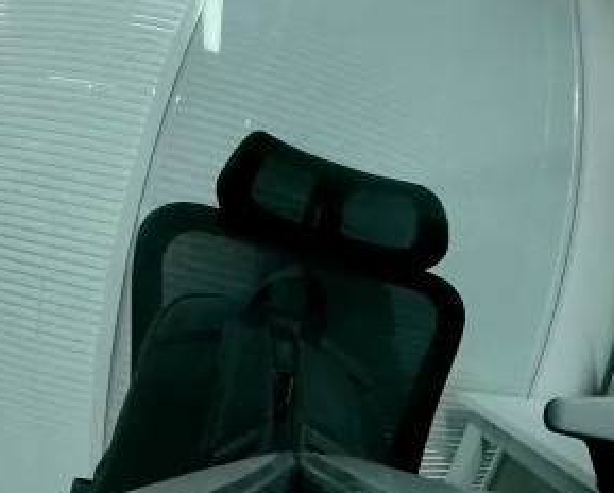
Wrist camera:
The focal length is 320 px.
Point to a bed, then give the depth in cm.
This photo doesn't show any bed.
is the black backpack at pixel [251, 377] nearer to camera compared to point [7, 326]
Yes.
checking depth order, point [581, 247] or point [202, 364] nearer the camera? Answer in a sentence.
Of point [581, 247] and point [202, 364], the one in front from the camera's view is point [202, 364].
